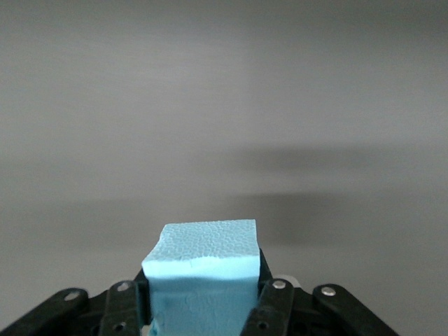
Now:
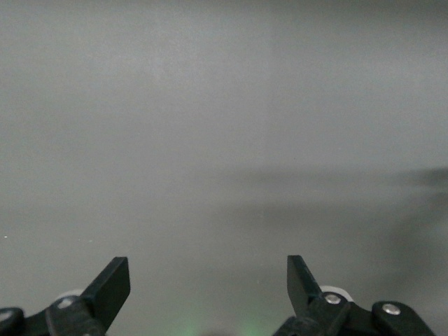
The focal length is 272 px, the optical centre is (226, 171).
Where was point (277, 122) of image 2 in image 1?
[259, 202]
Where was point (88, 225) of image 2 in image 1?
out of view
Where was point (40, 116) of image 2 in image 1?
out of view
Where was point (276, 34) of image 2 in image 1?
[253, 69]
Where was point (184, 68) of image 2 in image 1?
[112, 126]
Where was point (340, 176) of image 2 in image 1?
[360, 277]
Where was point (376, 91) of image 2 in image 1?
[415, 152]
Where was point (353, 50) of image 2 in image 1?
[378, 90]
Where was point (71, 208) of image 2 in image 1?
out of view
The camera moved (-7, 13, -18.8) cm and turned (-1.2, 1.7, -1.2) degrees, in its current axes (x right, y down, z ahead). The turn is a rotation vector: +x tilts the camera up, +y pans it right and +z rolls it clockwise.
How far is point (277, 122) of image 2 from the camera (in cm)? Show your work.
Same point in image 1: (259, 202)
Lens distortion: small
Corrected for the turn = (259, 202) rotated by (1.2, -1.7, 1.2) degrees = (250, 197)
Parallax in y = 197 - 122 = 75 px
Pixels from centre = 197 - 171 = 26 px
Depth = (focal length · move down - pixels from centre · move ahead) / parallax = (272 · 13 - 26 · (-18.8)) / 75 = (3536 - (-488.8)) / 75 = 4024.8 / 75 = 53.7 cm
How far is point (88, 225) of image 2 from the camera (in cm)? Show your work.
Same point in image 1: out of view, so can't triangulate
Depth by eye ≈ 59.0 cm
